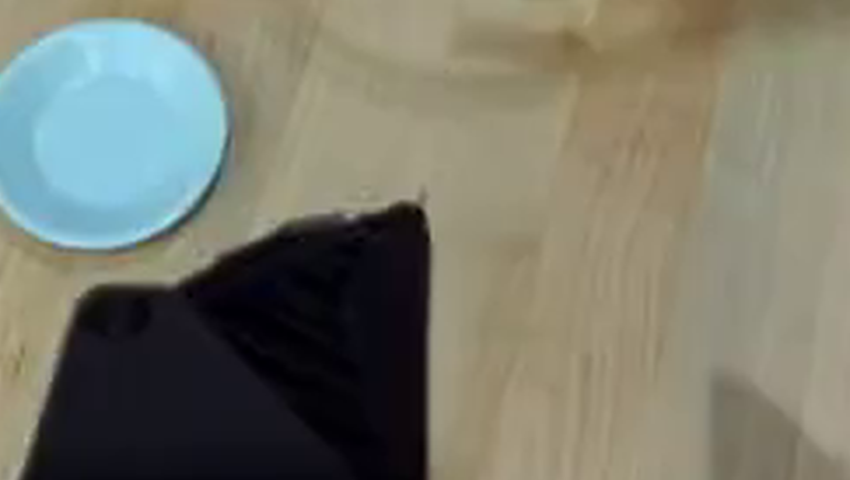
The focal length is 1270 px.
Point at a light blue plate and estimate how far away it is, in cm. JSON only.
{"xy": [106, 106], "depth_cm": 41.9}
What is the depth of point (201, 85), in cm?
41.6
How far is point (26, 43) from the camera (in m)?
0.431
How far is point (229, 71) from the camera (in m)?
0.429
